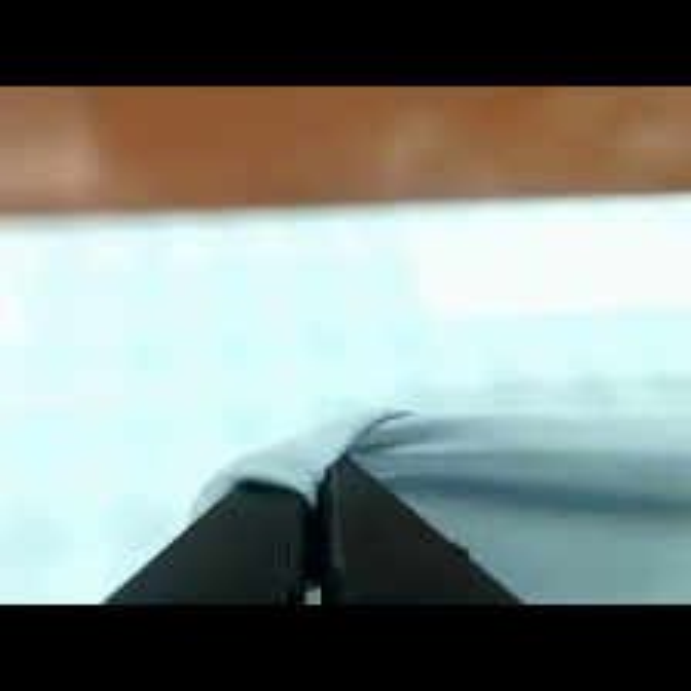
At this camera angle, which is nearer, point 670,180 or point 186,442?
point 186,442

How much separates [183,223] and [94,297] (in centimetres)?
11.0

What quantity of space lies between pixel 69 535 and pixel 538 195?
21.13 inches

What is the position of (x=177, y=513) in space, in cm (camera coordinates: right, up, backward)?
(-10.5, -11.3, -53.8)

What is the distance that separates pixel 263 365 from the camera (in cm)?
61.3

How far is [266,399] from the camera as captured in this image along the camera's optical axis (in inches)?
23.43

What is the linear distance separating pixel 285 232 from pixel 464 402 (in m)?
0.225

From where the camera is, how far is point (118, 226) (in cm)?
66.4

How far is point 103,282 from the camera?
0.633 meters

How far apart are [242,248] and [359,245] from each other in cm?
10.8

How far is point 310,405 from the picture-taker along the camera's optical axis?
596mm

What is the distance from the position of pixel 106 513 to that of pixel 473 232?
0.418m

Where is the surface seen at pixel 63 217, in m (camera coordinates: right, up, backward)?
(-0.231, 0.125, -0.660)

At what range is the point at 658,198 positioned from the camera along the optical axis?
761 mm

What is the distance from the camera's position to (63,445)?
55.3 centimetres

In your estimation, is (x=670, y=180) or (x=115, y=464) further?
(x=670, y=180)

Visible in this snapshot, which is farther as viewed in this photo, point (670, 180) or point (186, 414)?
point (670, 180)

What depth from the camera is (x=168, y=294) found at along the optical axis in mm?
634

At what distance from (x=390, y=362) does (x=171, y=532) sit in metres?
0.228

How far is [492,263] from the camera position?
2.279ft

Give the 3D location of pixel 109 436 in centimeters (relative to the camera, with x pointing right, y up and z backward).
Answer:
(-16.1, -6.0, -56.2)
